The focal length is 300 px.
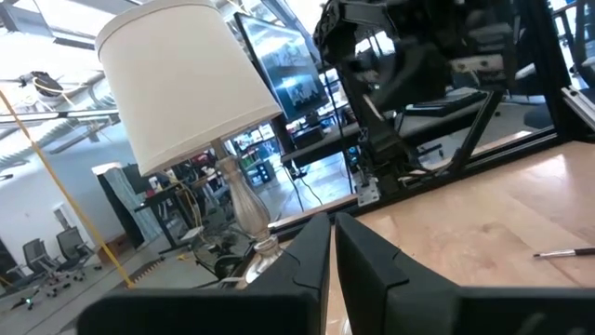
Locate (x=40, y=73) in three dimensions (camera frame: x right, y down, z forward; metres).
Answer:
(-3.281, -1.221, 3.771)

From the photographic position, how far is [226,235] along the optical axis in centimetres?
272.9

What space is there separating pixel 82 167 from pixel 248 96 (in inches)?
226.46

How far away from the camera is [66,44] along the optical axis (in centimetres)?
329.7

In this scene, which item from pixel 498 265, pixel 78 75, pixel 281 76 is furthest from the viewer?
pixel 78 75

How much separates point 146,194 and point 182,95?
447.7 cm

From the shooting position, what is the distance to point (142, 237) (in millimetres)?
5008

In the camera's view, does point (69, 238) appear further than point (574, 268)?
Yes

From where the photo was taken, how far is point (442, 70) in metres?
0.296

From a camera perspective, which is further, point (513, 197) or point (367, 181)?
point (367, 181)

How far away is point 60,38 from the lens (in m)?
3.180

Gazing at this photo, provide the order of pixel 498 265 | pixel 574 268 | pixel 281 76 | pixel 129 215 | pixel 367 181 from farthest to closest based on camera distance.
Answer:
pixel 129 215 → pixel 281 76 → pixel 367 181 → pixel 498 265 → pixel 574 268

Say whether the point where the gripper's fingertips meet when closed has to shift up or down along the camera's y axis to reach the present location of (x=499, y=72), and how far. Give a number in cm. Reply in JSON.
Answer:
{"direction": "up", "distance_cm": 10.7}

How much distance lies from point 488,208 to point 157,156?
51.6 cm

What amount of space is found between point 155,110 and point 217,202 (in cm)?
438.5

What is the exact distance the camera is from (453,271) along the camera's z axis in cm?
38.5

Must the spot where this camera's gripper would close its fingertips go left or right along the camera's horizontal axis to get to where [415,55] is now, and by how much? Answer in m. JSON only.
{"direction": "right", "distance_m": 0.106}

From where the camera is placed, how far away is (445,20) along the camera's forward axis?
29.8 centimetres

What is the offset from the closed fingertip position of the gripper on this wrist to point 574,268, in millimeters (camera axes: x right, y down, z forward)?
(275, 83, 201)

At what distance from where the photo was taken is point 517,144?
0.652 meters

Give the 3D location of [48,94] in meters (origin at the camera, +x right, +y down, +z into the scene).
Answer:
(-3.309, -1.003, 3.927)

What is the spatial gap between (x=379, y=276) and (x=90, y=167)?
6.104m

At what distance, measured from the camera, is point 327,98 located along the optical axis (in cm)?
160.1

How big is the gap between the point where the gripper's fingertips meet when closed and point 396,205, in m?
0.588

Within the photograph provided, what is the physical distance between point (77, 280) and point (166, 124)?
20.961 ft

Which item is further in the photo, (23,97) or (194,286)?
(23,97)

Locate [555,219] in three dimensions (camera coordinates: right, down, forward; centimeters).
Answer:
(33.8, 6.4, 39.4)
